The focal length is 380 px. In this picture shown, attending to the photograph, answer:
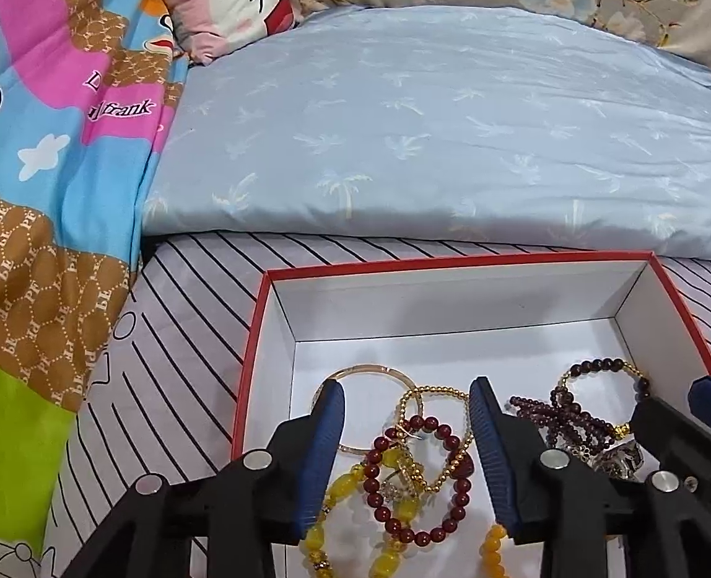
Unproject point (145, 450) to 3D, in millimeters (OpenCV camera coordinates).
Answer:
(-131, 96, 193)

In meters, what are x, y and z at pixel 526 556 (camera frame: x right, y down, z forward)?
(0.078, 0.132, 0.138)

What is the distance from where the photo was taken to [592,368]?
19.8 centimetres

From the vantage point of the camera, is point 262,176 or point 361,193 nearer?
point 361,193

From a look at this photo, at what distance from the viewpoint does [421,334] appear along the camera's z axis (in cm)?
23.2

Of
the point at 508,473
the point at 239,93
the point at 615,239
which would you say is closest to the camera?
the point at 508,473

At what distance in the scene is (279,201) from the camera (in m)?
0.281

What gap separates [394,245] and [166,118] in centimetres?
33.6

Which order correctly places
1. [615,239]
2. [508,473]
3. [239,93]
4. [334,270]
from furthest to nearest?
[239,93] > [615,239] > [334,270] > [508,473]

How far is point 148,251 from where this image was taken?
31.9 centimetres

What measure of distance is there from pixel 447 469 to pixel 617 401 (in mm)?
115

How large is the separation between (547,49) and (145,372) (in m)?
0.804

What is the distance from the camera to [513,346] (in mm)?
220

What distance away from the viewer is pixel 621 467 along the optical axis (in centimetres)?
15.0

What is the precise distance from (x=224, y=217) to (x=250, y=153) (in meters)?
0.081

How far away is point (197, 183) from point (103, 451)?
22.9 cm

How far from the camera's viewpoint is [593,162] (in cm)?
29.4

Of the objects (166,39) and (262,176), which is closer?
(262,176)

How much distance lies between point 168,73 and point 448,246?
18.34 inches

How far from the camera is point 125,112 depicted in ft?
1.173

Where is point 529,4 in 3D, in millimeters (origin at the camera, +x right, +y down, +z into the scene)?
(410, -723, 685)

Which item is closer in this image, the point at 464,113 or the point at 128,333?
the point at 128,333

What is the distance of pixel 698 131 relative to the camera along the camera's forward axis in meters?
0.373
